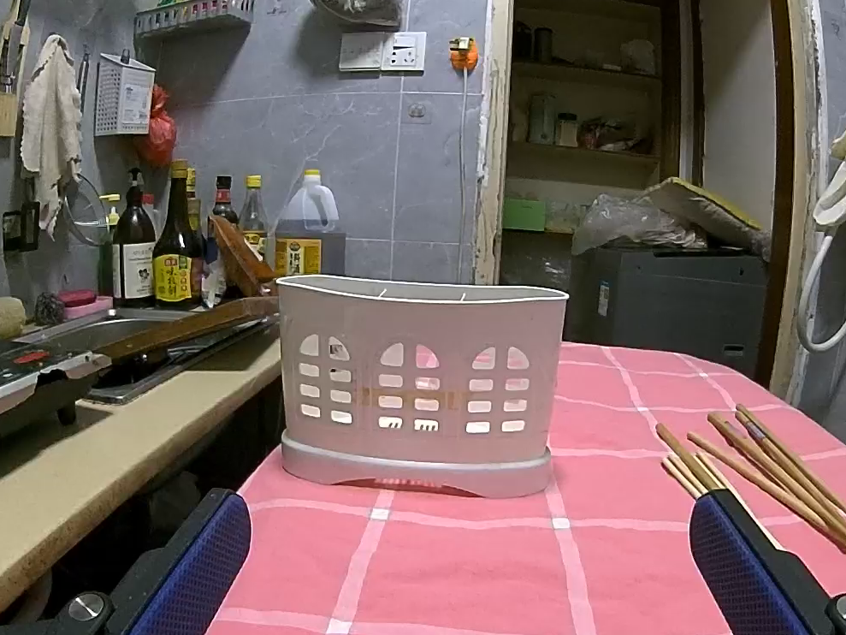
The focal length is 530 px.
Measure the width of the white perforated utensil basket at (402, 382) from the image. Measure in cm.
17.7
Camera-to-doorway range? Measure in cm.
198.1
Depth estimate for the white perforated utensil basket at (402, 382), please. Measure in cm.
31.5
